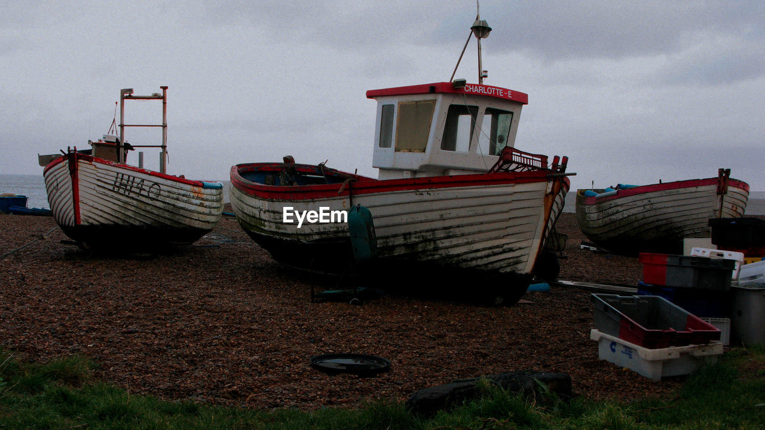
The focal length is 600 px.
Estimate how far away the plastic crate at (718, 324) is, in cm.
571.1
